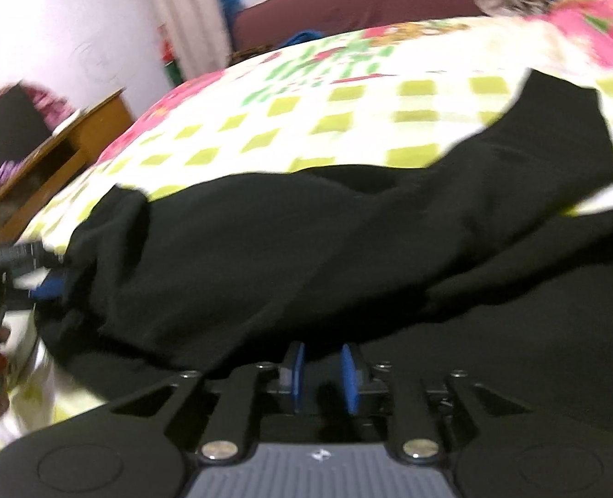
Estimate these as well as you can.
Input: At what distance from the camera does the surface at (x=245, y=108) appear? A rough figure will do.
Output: ~24in.
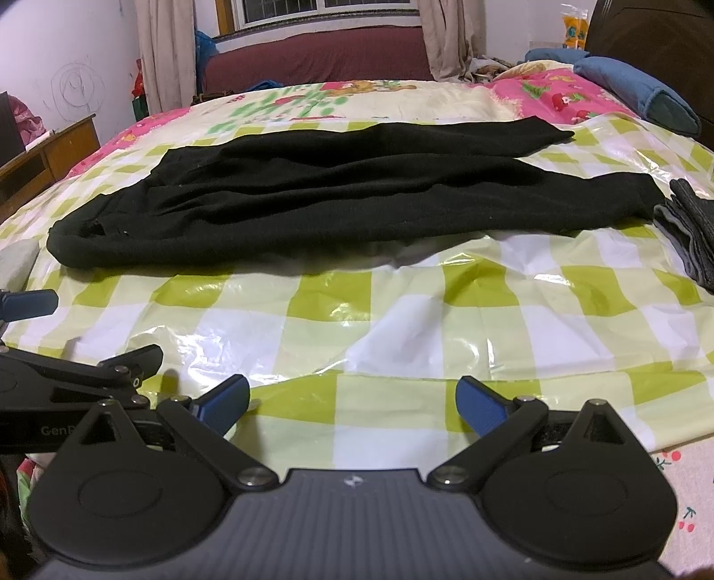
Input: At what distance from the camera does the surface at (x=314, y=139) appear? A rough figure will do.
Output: ~14in.
